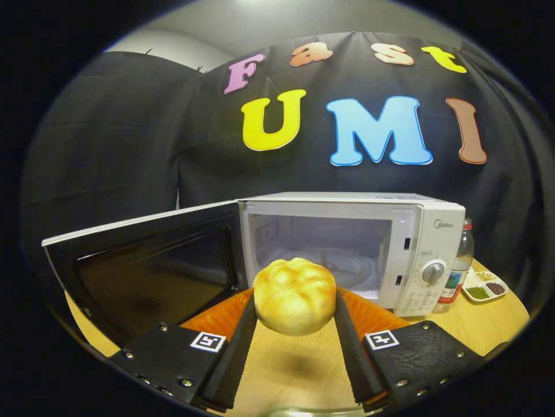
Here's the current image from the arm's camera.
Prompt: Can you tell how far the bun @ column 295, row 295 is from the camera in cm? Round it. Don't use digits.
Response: Eleven centimetres

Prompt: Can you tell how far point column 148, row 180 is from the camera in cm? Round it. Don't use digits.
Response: Seventy-nine centimetres

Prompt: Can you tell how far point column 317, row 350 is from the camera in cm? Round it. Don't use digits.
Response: Twenty centimetres

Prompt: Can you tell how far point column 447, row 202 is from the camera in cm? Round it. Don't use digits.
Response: Twenty-one centimetres

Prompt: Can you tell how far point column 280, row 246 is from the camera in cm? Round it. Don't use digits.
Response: Fifty-two centimetres

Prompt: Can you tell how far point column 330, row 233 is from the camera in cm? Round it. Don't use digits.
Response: Fifty-two centimetres

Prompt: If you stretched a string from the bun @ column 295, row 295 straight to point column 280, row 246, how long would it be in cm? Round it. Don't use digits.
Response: Forty-one centimetres

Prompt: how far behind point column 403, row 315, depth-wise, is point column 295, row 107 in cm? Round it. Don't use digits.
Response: Forty centimetres

